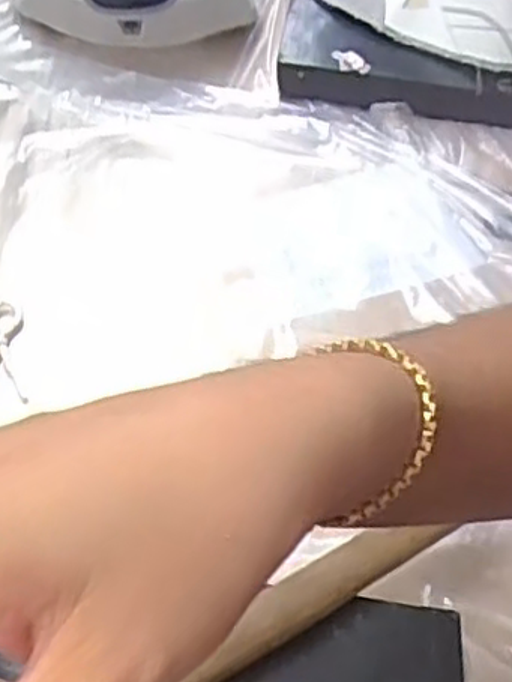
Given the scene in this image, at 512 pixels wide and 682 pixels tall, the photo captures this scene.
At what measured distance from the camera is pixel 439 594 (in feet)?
1.460

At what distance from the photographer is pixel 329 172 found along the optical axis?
638 millimetres

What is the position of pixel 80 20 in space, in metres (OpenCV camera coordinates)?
(-0.130, -0.234, 0.687)

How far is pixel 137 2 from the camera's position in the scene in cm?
65.2

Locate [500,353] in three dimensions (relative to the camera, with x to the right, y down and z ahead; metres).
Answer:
(0.072, 0.004, 0.272)

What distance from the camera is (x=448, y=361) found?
10.05 inches

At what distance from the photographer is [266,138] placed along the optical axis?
65.7 centimetres

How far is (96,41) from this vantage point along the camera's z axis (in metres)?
0.706

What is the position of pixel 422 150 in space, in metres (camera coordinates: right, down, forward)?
(0.115, -0.130, 0.644)

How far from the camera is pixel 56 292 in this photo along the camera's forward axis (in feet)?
1.798

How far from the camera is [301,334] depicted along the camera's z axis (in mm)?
551

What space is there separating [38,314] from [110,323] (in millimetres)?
43

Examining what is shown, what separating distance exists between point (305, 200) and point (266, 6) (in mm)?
205

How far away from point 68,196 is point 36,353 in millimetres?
125

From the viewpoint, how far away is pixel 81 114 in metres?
0.653

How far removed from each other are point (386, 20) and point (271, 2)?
0.339 ft

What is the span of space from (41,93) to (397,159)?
10.10 inches
